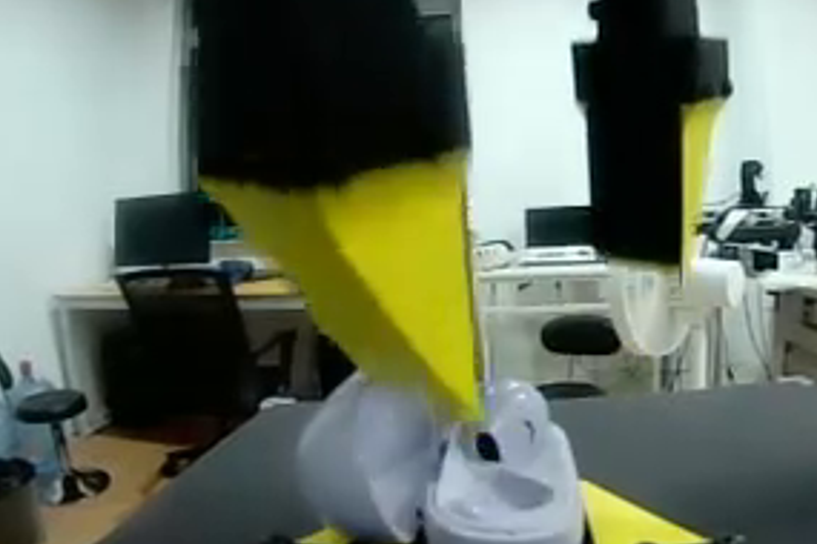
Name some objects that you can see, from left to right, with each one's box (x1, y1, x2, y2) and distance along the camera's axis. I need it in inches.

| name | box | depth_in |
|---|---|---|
| plastic water bottle | [9, 358, 63, 504] | 66.8 |
| black round stool | [14, 389, 112, 504] | 67.0 |
| computer monitor | [115, 192, 209, 272] | 102.4 |
| black office chair | [118, 266, 298, 475] | 70.1 |
| computer monitor | [525, 206, 593, 246] | 105.0 |
| black office chair | [539, 315, 622, 401] | 81.8 |

